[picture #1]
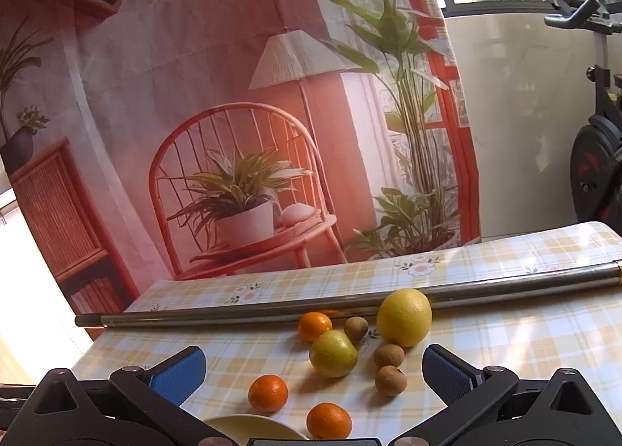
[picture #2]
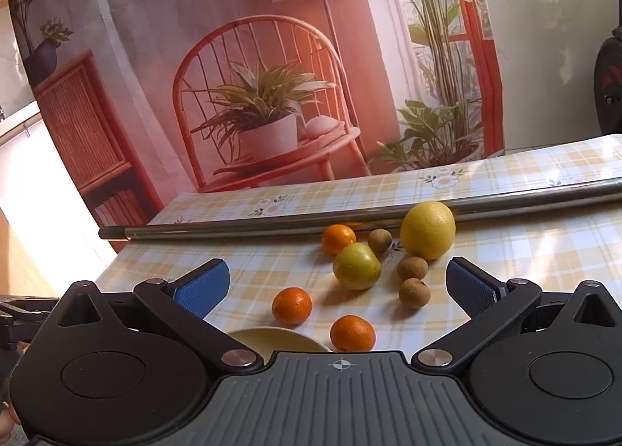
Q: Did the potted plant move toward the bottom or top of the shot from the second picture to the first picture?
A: bottom
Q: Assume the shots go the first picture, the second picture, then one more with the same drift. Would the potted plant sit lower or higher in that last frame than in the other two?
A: higher
